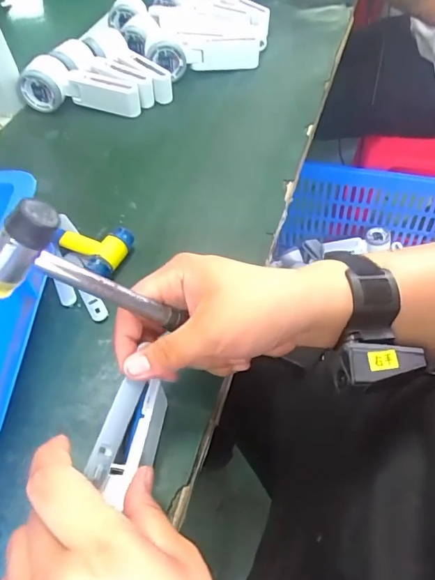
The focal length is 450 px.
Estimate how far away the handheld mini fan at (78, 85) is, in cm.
60.8
